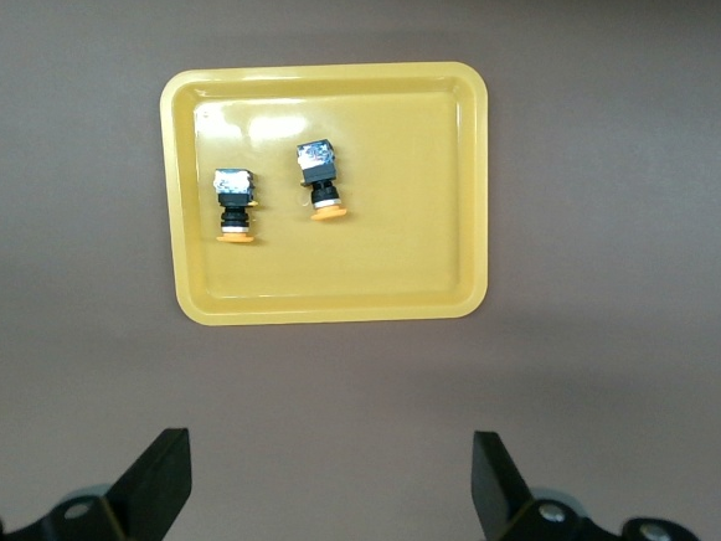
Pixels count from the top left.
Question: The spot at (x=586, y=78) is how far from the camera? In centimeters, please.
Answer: ~50.6 cm.

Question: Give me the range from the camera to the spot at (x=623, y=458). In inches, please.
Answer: ~22.4 in.

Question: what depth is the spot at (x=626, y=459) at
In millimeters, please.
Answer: ~568 mm.

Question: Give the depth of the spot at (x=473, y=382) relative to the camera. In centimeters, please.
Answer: ~55.6 cm.

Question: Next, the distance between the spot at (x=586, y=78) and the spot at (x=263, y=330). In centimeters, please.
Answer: ~44.8 cm.

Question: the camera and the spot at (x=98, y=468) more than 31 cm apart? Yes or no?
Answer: Yes.

